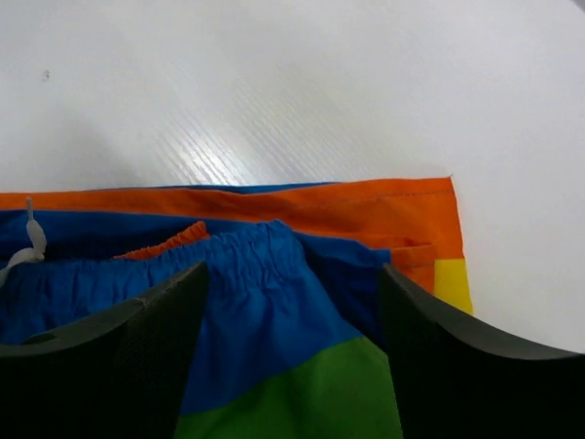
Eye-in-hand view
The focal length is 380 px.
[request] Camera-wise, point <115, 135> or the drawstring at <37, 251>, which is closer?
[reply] The drawstring at <37, 251>.
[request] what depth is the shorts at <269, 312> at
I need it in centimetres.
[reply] About 17.6 cm.
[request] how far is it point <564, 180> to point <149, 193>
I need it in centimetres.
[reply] About 24.1 cm.
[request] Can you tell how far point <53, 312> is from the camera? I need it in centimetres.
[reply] About 17.2 cm.
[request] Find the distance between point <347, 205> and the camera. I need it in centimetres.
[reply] About 20.8 cm.
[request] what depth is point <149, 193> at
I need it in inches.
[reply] About 8.5 in.
